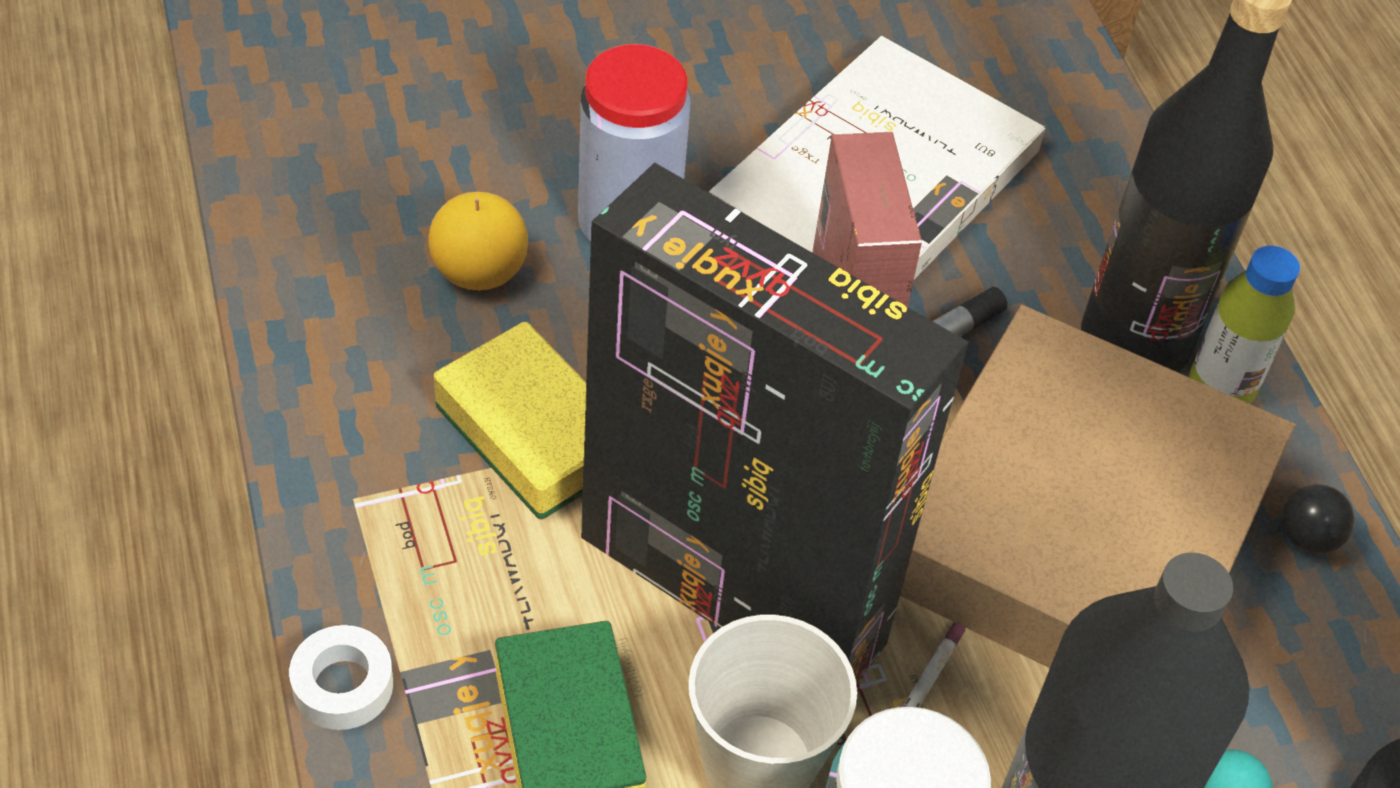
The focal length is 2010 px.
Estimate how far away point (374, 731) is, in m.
1.13
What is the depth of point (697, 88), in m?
1.47
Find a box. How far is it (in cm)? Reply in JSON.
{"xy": [1080, 484], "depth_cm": 120.5}
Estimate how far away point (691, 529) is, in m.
1.13
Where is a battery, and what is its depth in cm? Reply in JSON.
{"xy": [974, 312], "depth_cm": 132.9}
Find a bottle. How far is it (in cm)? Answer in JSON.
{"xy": [1140, 689], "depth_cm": 87.9}
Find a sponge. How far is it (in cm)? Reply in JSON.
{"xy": [520, 415], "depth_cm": 123.1}
